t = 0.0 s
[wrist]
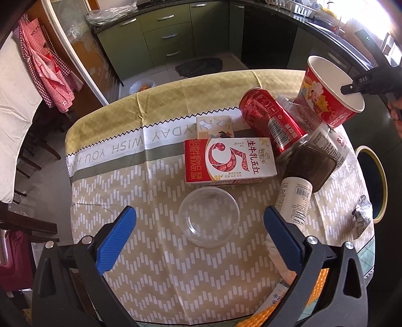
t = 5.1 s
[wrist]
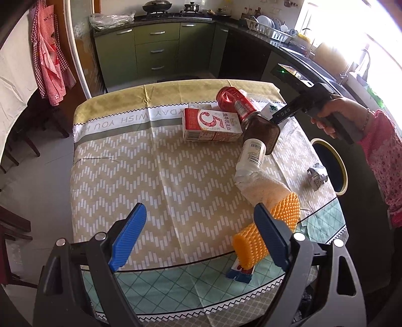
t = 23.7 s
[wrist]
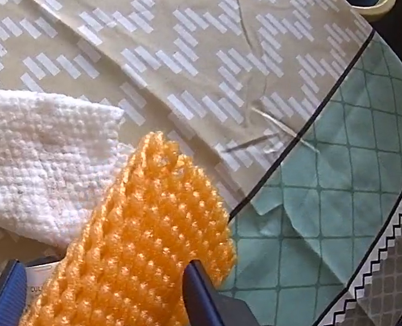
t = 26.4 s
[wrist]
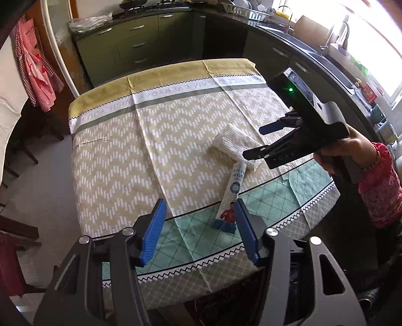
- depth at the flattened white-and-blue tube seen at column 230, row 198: 0.253 metres
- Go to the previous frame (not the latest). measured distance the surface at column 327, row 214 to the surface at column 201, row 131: 0.087 metres
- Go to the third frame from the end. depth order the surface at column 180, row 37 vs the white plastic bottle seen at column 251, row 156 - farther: the surface at column 180, row 37
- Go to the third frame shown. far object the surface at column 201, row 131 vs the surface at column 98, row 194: the surface at column 201, row 131
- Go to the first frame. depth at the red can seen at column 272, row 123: 0.181 metres
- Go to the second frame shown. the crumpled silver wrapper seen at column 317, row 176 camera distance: 0.276 metres
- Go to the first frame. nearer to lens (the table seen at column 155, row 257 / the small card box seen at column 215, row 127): the table
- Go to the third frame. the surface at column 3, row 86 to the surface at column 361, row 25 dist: 0.245 metres
